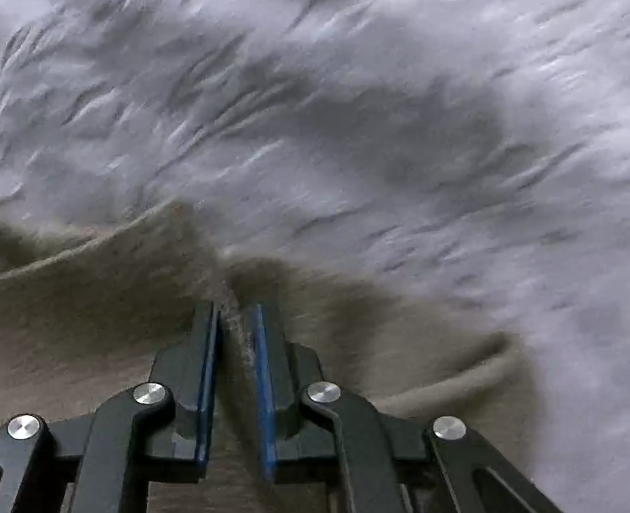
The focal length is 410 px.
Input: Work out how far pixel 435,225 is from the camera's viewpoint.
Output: Pixel 435,225 sits about 143 mm away.
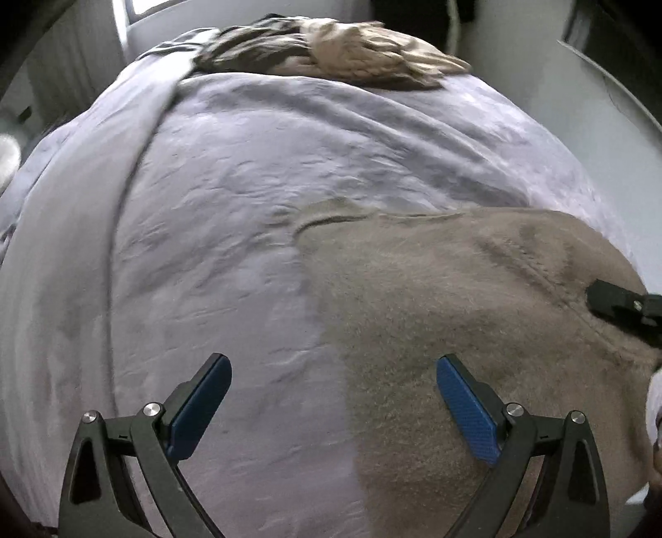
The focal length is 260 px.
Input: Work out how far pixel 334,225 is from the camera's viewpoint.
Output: Pixel 334,225 sits about 208 mm away.
